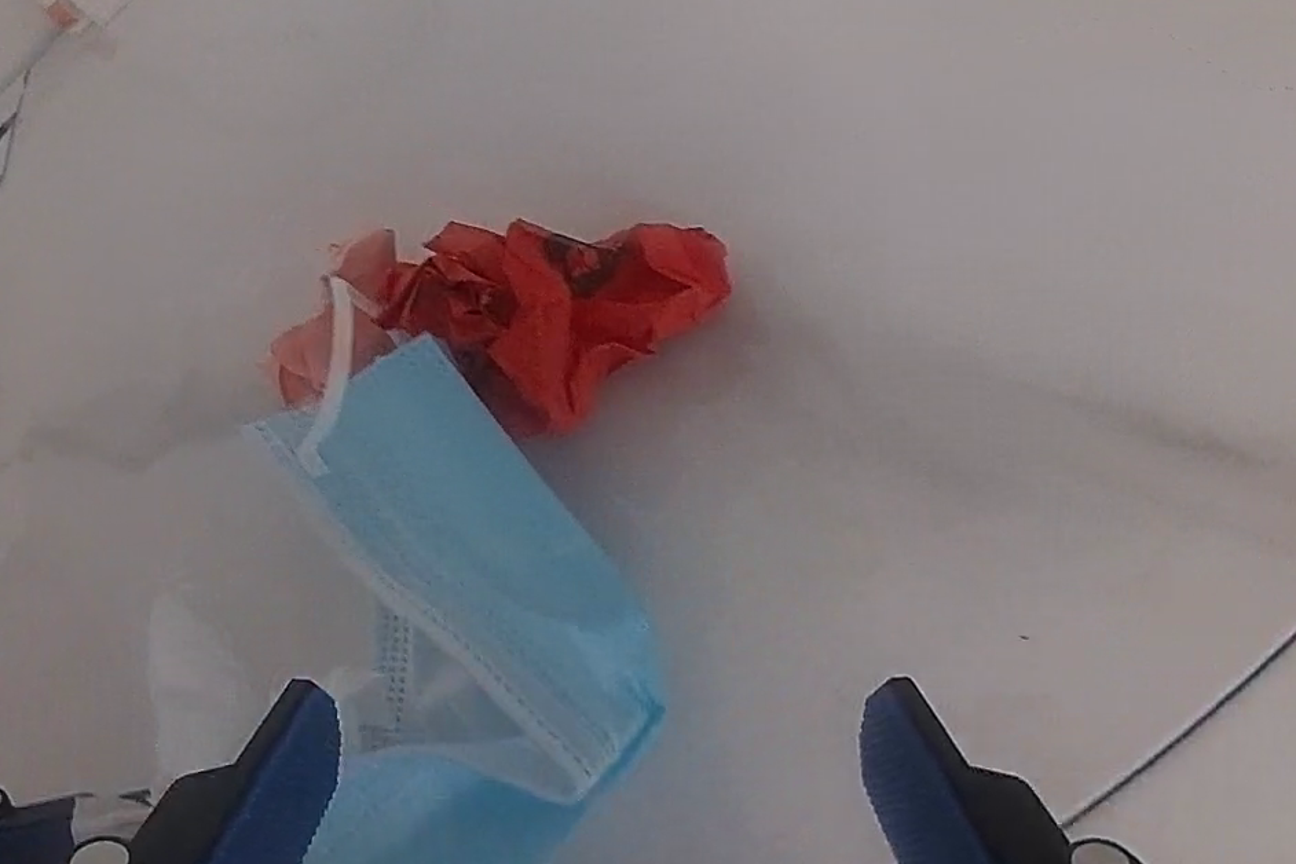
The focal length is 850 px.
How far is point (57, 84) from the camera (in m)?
0.489
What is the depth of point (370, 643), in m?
0.201
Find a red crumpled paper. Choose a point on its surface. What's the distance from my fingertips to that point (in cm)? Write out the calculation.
Where the fingertips would meet: pixel (603, 711), depth ≈ 12.9 cm
Red crumpled paper: pixel (588, 312), depth ≈ 17.1 cm
Ahead = object depth - fingertip depth = 17.1 - 12.9 = 4.2 cm
Right of the fingertips ≈ -0.3 cm
Down from the fingertips ≈ -7.0 cm
Distance = sqrt(ahead^2 + right^2 + down^2) = sqrt(4.2^2 + (-0.3)^2 + (-7.0)^2) = 8.2 cm
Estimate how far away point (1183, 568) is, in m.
0.133
